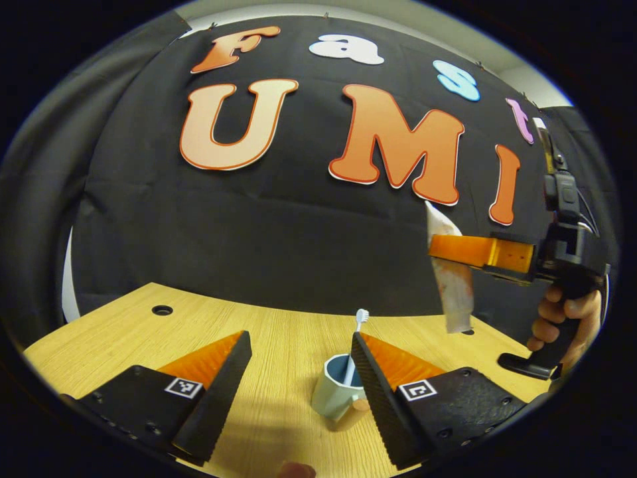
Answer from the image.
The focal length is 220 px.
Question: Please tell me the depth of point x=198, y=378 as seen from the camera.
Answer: around 6.7cm

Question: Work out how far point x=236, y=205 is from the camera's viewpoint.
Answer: around 49.3cm

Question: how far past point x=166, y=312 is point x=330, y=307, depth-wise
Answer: around 19.6cm

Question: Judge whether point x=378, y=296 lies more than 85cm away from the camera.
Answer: no

